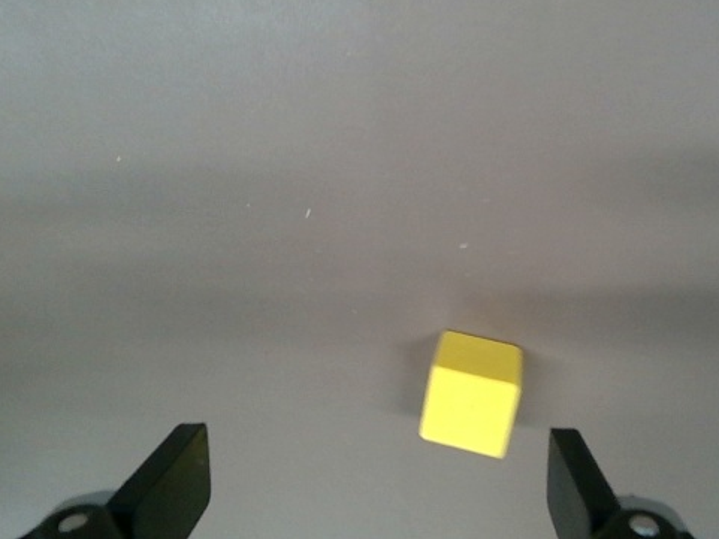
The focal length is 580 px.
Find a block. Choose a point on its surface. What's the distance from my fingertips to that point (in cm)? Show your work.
Where the fingertips would meet: pixel (384, 442), depth ≈ 16.4 cm
Block: pixel (471, 394), depth ≈ 31.9 cm
Forward = object depth − fingertip depth = 31.9 − 16.4 = 15.5 cm
Right of the fingertips ≈ 3.8 cm
Down from the fingertips ≈ 3.0 cm
Straight-line distance = √(forward² + right² + down²) = √(15.5² + 3.8² + 3.0²) = 16.2 cm
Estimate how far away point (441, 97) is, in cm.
32.7
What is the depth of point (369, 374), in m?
0.387
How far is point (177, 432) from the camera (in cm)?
14.2
